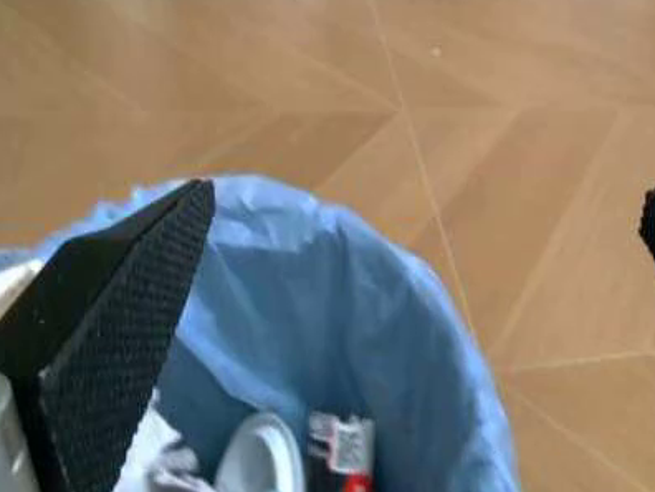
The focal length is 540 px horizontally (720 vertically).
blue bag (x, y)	[389, 340]
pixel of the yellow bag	Not in this picture.
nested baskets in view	No.
